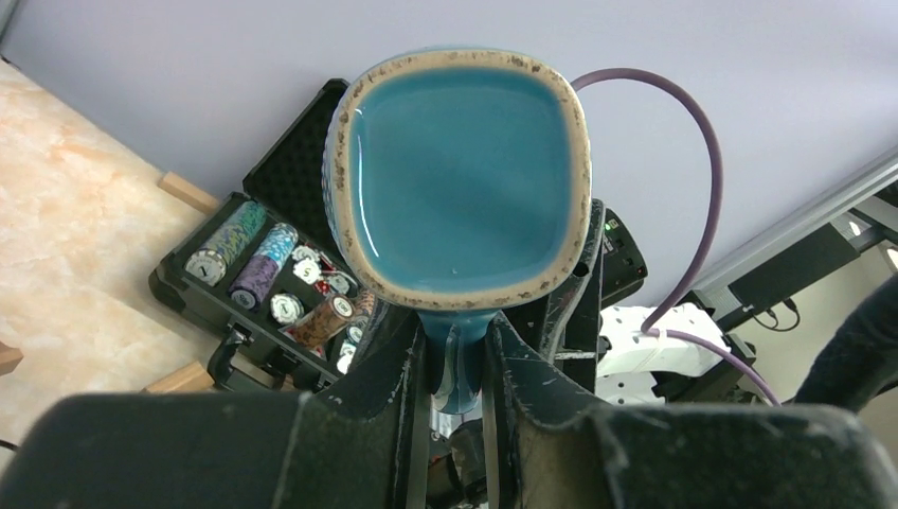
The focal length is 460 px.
- Would you mind estimating how wide the blue mug at (456,179) is?
- 5.6cm
- Tell me how far into the scene the blue mug at (456,179) sits, measured from the camera.
- 9.6cm
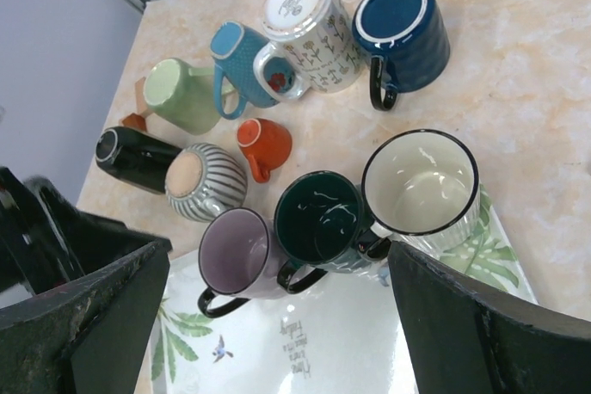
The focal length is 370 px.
- Would you mind estimating how wide the orange cup at (263,135) is?
- 6.4cm
- Tell me how far into the scene the orange cup at (263,135) sits, measured from the camera.
- 45.0cm
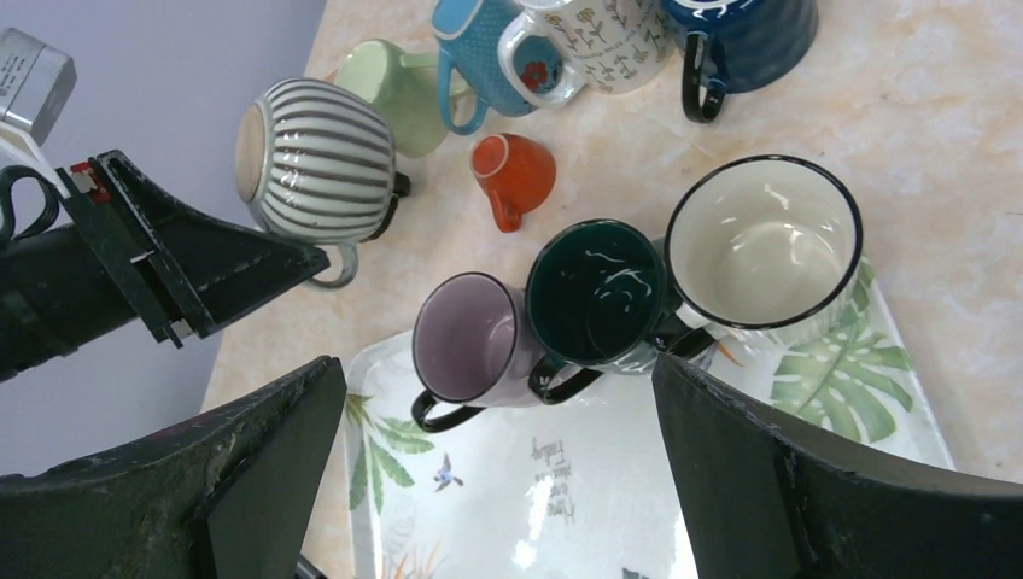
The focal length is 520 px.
- Tell me how far into the scene the dark blue mug at (743,39) sits, measured from the camera.
- 32.1cm
